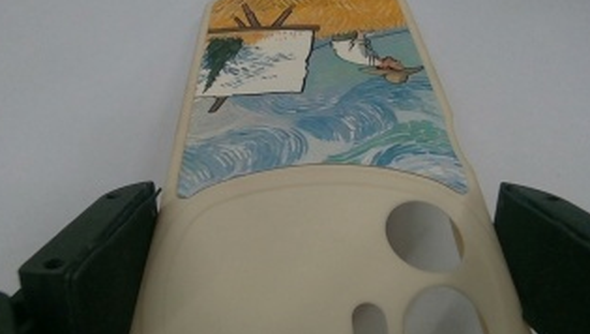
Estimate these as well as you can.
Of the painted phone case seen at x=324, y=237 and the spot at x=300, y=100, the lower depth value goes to the painted phone case seen at x=324, y=237.
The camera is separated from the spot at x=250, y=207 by 8.5 cm.
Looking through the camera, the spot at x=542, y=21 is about 18.2 cm away.
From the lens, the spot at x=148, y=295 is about 7.9 cm away.
